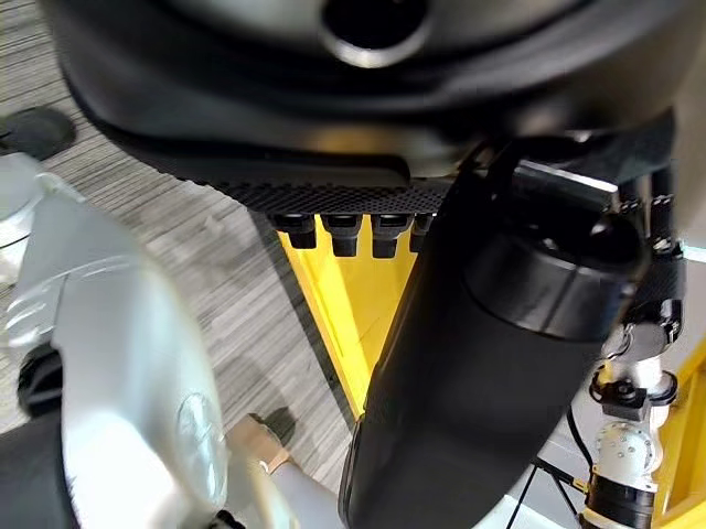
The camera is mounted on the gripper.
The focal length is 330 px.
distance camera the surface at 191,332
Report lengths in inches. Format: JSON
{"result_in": 8.9}
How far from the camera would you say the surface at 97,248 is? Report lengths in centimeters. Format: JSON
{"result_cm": 24.1}
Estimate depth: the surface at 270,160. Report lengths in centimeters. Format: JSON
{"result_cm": 6.0}
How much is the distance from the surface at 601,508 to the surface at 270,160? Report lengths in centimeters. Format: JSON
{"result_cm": 43.9}
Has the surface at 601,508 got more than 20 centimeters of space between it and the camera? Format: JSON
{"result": true}
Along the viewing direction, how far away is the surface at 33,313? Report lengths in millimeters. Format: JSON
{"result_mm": 211}
